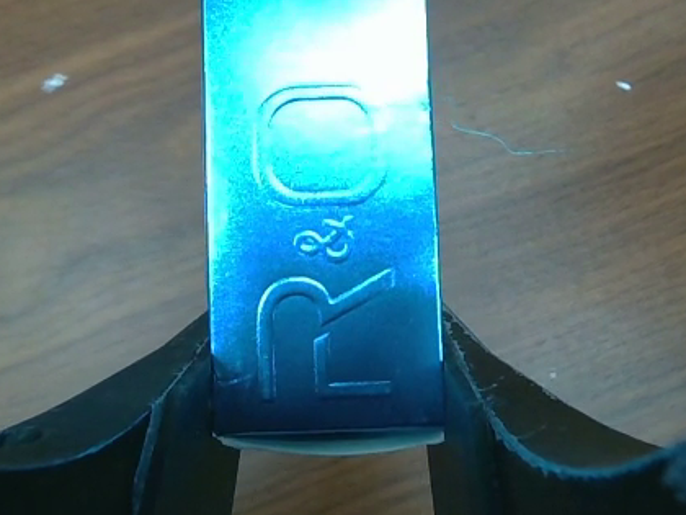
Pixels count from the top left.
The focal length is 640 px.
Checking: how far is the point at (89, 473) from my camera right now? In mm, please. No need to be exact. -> The camera sees the point at (89, 473) at a depth of 64 millimeters.
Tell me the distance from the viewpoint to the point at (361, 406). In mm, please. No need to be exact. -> Judging by eye, the point at (361, 406) is 106 millimeters from the camera.
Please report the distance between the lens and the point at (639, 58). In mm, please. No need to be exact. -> The camera depth at the point at (639, 58) is 233 millimeters.
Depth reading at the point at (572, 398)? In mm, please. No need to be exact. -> The distance between the lens and the point at (572, 398) is 220 millimeters.
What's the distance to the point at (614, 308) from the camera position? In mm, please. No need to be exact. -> In camera coordinates, the point at (614, 308) has a depth of 223 millimeters.
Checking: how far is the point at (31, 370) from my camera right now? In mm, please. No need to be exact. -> The camera is separated from the point at (31, 370) by 224 millimeters.
